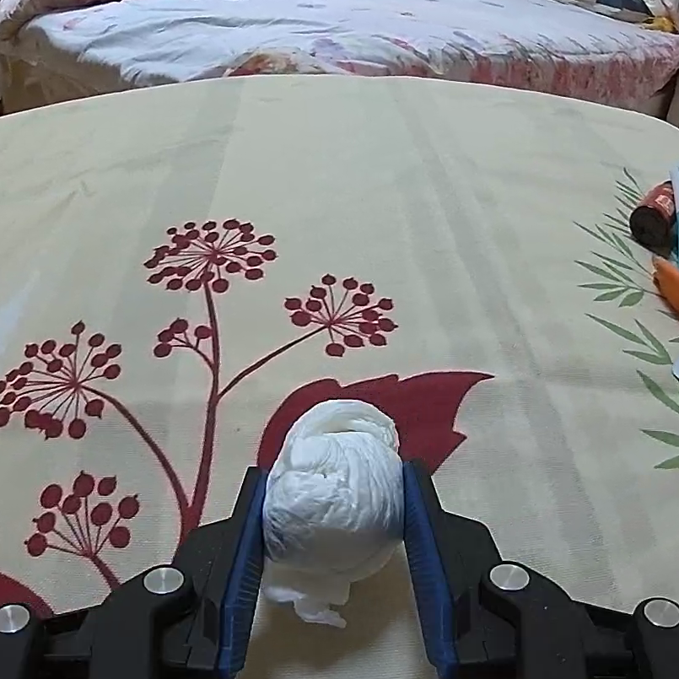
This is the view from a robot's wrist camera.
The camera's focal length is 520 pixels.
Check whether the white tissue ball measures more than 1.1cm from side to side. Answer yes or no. yes
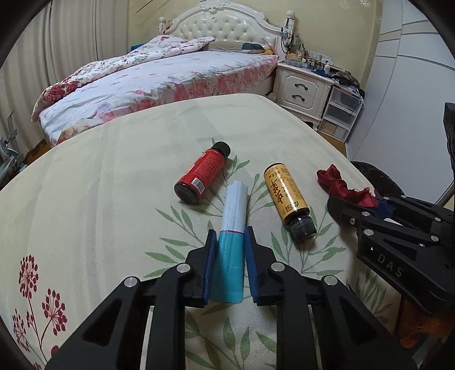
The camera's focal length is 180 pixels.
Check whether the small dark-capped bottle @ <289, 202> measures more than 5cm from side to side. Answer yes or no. no
